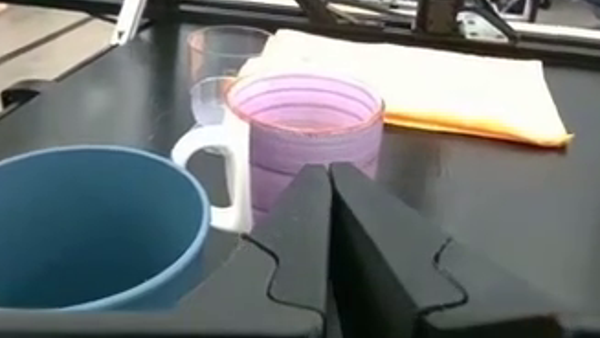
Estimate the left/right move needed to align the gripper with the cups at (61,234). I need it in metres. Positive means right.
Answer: -0.086
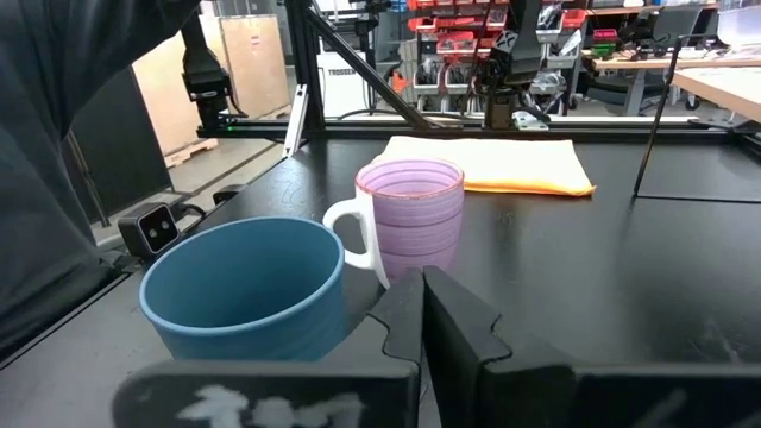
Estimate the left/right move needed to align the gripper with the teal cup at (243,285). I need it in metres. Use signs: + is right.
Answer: -0.086
